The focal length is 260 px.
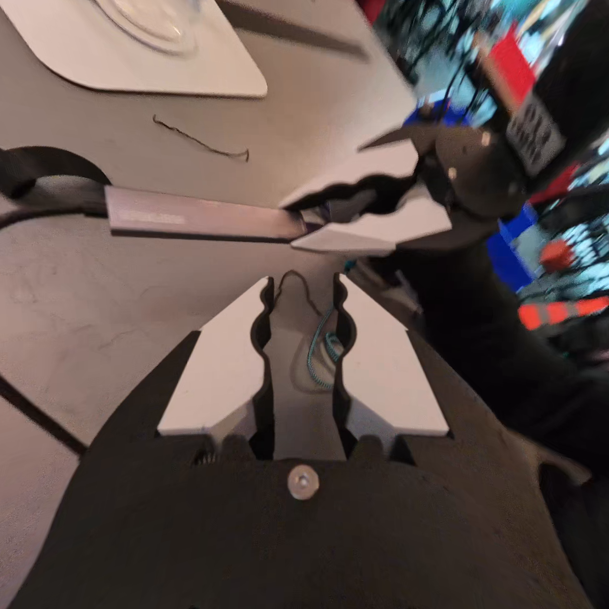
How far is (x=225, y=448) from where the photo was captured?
5.8cm

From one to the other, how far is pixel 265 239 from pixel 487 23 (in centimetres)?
650.1

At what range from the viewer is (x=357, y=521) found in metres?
0.044

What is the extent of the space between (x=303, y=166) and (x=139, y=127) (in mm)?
173

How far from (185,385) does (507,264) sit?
43.0cm

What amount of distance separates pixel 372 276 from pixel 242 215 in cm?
22.0

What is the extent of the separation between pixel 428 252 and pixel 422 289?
13.7 cm

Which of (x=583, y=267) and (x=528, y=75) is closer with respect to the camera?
(x=528, y=75)

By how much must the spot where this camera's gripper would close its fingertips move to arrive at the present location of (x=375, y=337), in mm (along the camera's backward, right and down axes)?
(62, 25, 27)

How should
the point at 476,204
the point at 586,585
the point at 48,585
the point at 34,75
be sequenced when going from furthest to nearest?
the point at 586,585 > the point at 34,75 > the point at 476,204 > the point at 48,585

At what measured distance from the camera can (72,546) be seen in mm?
45

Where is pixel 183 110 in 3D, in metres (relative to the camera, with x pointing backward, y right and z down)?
(-0.245, -0.116, -0.186)

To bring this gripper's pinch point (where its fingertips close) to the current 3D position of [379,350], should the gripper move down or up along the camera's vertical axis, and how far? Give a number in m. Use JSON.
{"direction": "down", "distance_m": 0.031}

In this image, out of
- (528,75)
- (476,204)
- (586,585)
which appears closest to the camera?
(476,204)

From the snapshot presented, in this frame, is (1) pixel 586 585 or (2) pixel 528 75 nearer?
(1) pixel 586 585

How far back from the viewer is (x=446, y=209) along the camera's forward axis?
16.5 centimetres

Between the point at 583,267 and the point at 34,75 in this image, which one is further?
the point at 583,267

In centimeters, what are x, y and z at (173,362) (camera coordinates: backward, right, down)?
(-8.0, -4.1, 1.8)

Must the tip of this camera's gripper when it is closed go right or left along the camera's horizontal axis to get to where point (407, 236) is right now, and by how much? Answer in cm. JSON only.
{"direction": "right", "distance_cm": 6.3}

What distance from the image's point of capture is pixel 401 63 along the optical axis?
2.900 metres

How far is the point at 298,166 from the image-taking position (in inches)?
12.35

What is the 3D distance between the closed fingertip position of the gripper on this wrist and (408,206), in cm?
8.1

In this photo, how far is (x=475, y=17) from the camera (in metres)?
3.880

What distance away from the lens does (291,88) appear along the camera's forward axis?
35.9cm

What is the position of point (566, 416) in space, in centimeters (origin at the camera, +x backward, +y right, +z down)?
(-28.5, 29.3, 12.5)

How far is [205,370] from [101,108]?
0.253m

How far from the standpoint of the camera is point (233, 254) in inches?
8.90
